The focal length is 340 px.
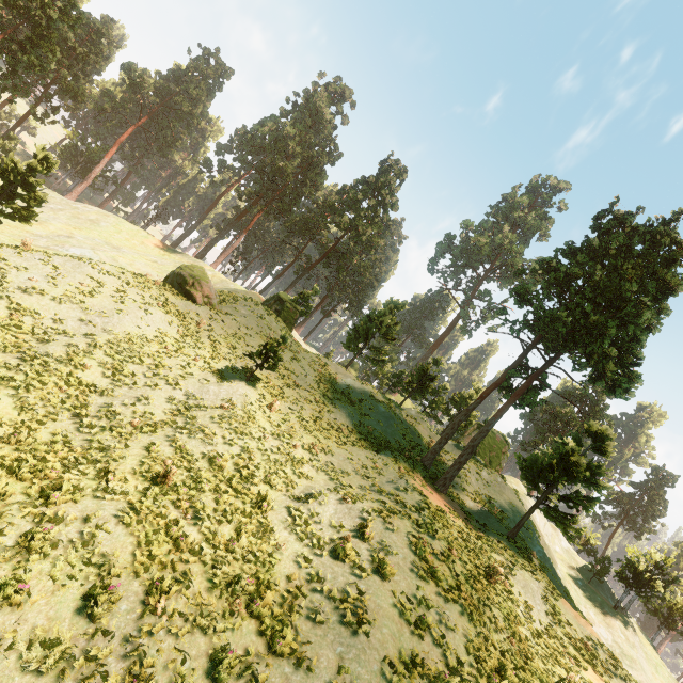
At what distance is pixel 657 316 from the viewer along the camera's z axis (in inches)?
891

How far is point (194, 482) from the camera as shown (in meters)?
12.2

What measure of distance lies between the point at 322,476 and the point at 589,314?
18461 millimetres

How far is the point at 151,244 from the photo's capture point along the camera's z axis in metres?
51.7

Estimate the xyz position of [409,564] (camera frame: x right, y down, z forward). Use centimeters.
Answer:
(240, 787, 1209)

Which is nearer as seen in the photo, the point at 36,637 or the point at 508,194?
the point at 36,637

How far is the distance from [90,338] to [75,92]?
159ft

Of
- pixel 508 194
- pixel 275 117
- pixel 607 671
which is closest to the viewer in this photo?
pixel 607 671

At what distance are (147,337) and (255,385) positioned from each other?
268 inches

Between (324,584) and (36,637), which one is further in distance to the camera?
(324,584)

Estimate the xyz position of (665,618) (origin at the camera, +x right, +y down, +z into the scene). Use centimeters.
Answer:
(3503, 2995, 3694)

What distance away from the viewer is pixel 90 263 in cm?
2178

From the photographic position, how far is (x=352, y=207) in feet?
170

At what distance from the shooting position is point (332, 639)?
8.85 m

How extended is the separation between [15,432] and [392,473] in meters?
16.3

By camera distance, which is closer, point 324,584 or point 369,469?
point 324,584

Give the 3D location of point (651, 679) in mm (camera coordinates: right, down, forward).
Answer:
(24710, 26921, 27219)

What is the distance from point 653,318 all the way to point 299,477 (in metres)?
25.4

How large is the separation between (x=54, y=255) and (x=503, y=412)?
30659 millimetres

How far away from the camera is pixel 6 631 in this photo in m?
6.38

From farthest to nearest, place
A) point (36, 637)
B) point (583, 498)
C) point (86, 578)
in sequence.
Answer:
point (583, 498) → point (86, 578) → point (36, 637)

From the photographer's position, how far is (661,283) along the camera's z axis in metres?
21.3

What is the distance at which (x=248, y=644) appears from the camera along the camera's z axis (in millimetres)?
8055
